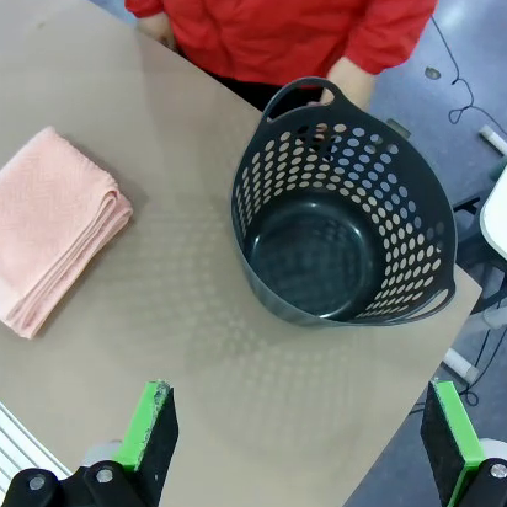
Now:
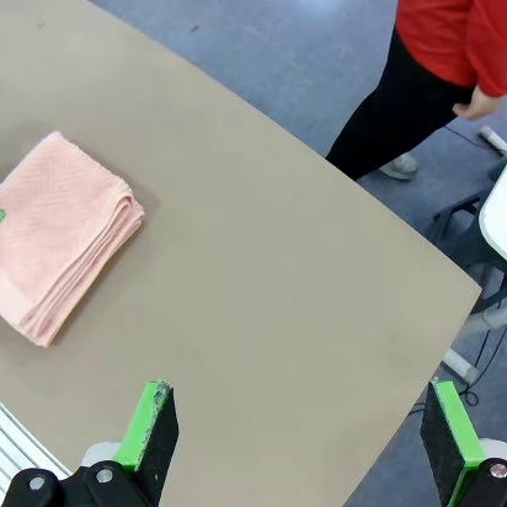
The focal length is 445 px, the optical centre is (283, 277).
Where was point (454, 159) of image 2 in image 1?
[454, 158]
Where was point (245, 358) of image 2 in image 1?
[244, 358]
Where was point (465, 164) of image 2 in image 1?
[466, 163]
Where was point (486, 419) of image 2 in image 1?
[487, 418]
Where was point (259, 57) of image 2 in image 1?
hidden
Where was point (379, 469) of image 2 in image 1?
[379, 469]
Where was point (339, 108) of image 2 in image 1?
hidden
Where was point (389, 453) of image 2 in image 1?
[389, 453]
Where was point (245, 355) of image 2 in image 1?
[244, 355]
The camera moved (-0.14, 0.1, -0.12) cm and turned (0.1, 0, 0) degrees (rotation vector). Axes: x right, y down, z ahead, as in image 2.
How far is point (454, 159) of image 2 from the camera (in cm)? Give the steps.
In image 1: (454, 158)
Lens distortion: too large to triangulate
Depth: about 181.5 cm
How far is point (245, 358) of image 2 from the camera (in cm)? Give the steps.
In image 1: (244, 358)
Lens distortion: small
Without the rotation = (244, 358) rotated by (-0.1, 0, 0) degrees = (244, 359)
Parallax in x = 244 - 245 = -1 px, too small to triangulate
Depth: about 59.6 cm
